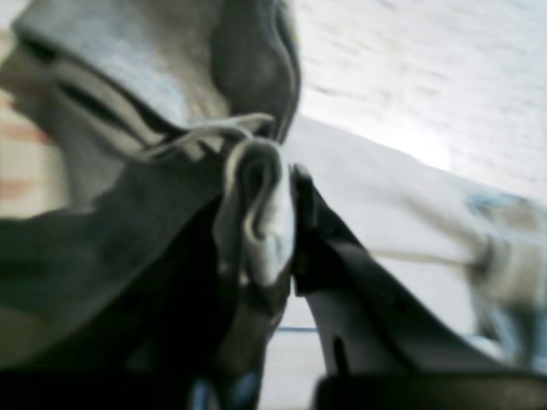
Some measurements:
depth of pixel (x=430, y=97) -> 28.9 centimetres.
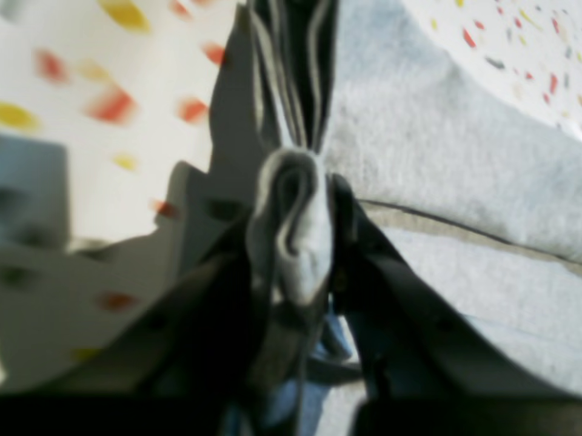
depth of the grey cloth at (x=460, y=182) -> 14.3 centimetres.
